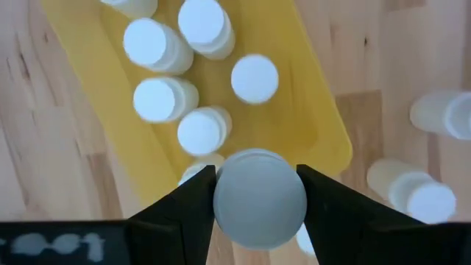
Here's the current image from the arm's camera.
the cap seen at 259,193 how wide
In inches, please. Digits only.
1.4
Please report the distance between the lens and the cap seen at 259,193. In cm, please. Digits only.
8.8
